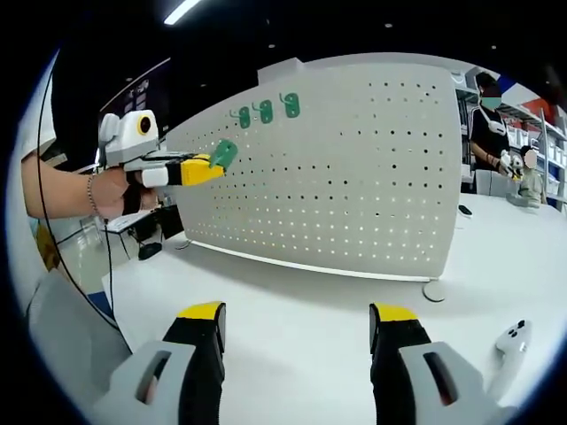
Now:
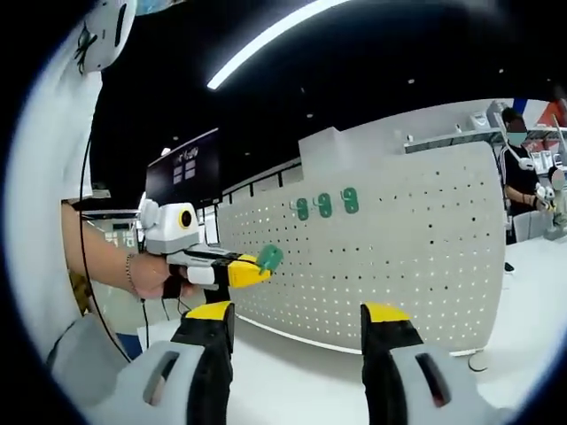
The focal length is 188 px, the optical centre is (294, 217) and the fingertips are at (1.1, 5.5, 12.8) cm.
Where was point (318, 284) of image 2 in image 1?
[261, 195]
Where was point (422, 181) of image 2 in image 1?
[368, 91]
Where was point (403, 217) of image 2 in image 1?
[346, 124]
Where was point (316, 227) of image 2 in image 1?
[258, 135]
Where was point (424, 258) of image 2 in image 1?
[370, 180]
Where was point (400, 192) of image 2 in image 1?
[344, 98]
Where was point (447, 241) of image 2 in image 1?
[396, 166]
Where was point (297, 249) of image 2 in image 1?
[239, 158]
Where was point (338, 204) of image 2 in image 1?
[279, 109]
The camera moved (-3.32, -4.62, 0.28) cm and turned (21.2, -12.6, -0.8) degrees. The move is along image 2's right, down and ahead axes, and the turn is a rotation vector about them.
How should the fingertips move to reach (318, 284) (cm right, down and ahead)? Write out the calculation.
Match in image 1: (261, 195)
Lens distortion: too large to triangulate
Depth by eye ≈ 35.9 cm
Right of the camera ≈ 4.9 cm
Down from the camera ≈ 13.6 cm
From the fingertips = (right, down, depth) - fingertips = (4.9, 13.6, 35.9) - (1.1, 5.5, 12.8) = (3.8, 8.1, 23.1) cm
Between the fingers? no
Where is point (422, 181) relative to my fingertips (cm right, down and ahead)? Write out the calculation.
Match in image 1: (368, 91)
Lens distortion: too large to triangulate
Depth by eye ≈ 23.7 cm
Right of the camera ≈ 19.8 cm
Down from the camera ≈ -5.5 cm
From the fingertips = (right, down, depth) - fingertips = (19.8, -5.5, 23.7) - (1.1, 5.5, 12.8) = (18.7, -11.0, 10.9) cm
Between the fingers? no
